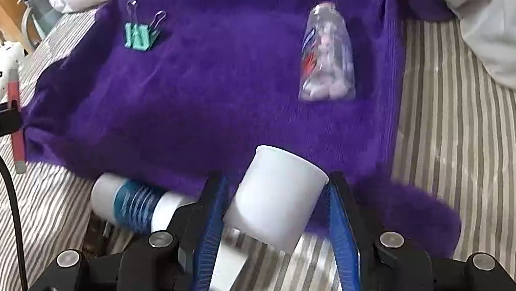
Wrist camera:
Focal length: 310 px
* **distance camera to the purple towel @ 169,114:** 251 mm
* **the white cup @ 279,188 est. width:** 28 mm
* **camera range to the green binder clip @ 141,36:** 310 mm
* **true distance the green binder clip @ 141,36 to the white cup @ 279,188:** 271 mm
